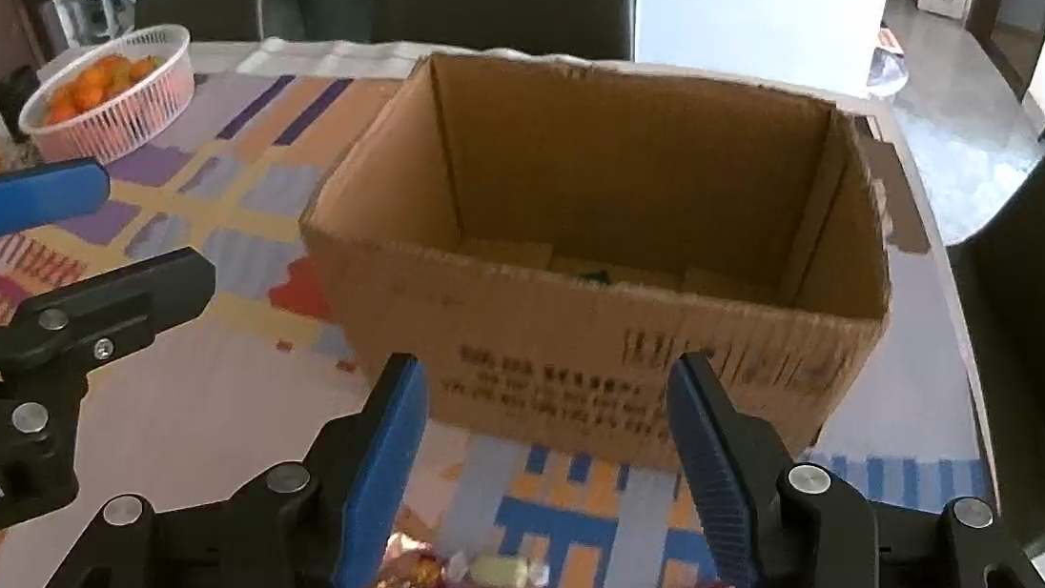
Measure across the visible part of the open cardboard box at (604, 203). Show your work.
Actual span ≈ 20.3 cm
Edges: (565, 452), (626, 66)
Span in pixels = √((626 − 565)² + (452 − 66)²) = 391 px
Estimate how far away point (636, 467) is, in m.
0.288
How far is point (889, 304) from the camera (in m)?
0.178
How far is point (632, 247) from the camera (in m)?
0.375
